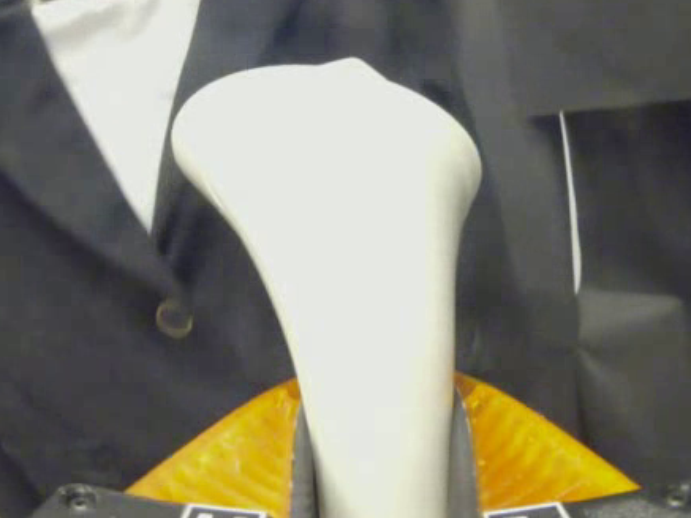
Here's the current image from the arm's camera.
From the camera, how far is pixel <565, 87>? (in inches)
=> Approx. 26.5 in.
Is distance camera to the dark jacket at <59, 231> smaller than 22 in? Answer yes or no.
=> Yes.
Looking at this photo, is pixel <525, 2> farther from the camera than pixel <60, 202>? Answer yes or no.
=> Yes.
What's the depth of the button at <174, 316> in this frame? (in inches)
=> Approx. 10.3 in.
